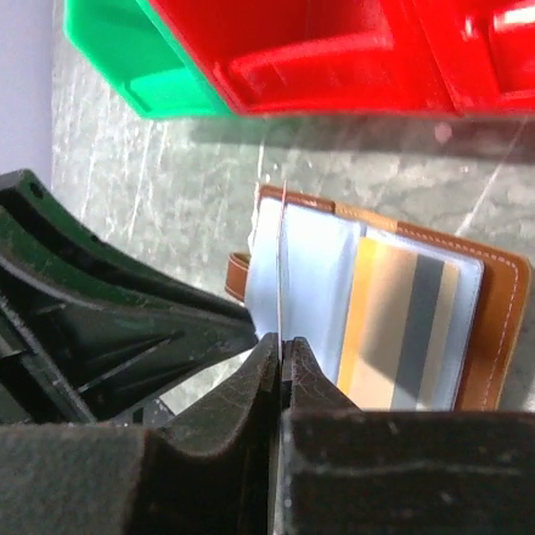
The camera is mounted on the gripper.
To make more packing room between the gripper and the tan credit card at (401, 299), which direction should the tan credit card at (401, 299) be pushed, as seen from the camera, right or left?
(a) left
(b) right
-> (b) right
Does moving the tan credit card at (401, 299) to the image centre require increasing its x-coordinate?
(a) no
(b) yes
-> (a) no
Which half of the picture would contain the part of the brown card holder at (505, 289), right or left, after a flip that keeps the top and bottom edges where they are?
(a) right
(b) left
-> (b) left
